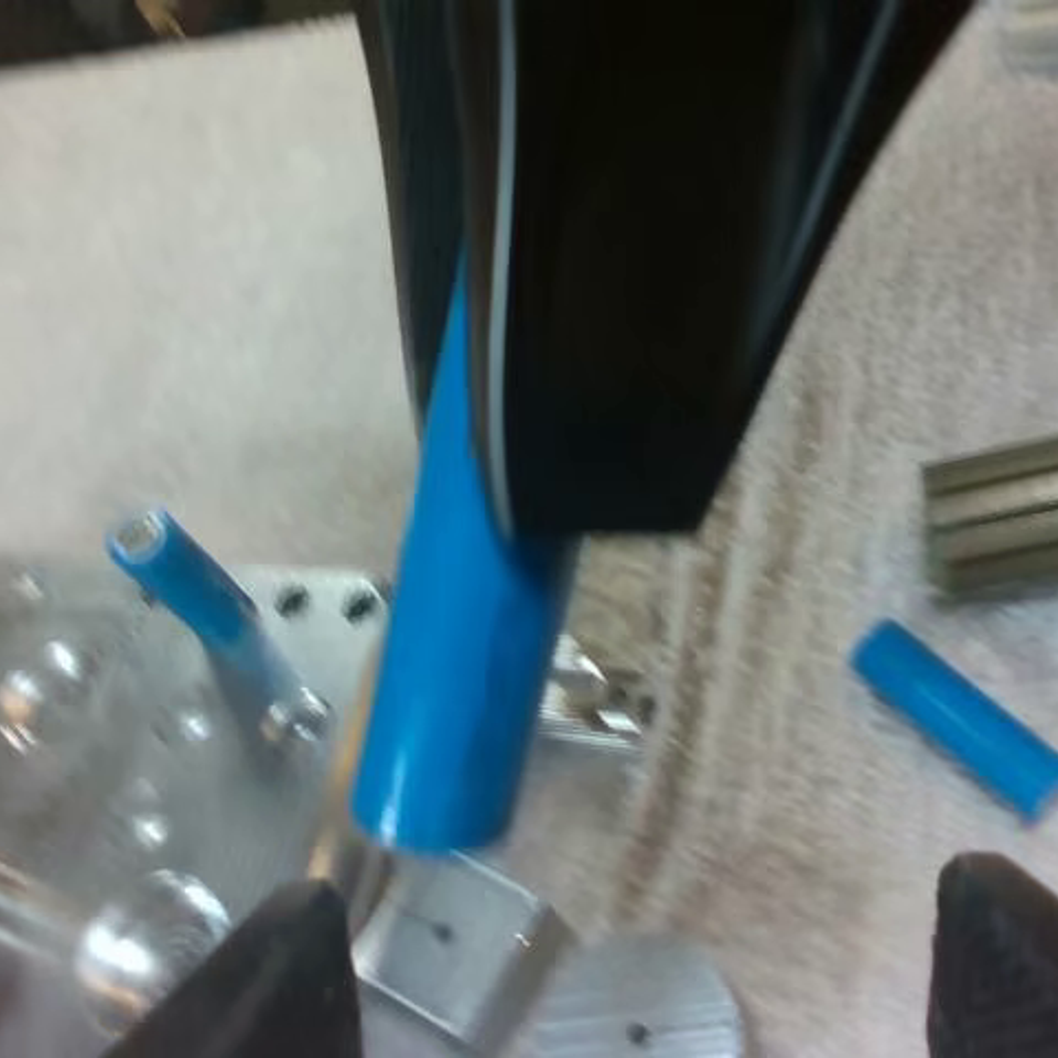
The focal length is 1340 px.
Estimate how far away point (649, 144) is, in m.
0.105
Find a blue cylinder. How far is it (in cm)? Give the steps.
Position in the image: (1008, 759)
Endpoints: (862, 639), (1055, 797)
Apparent span = sqrt((1055 - 862)**2 + (797 - 639)**2) = 249 px
Physical span ~ 6.4 cm
Distance from the camera = focal length * physical span / apparent span = 1340 * 6.4 / 249 = 34.4 cm
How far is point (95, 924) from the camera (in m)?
0.344
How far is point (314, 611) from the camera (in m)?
0.376
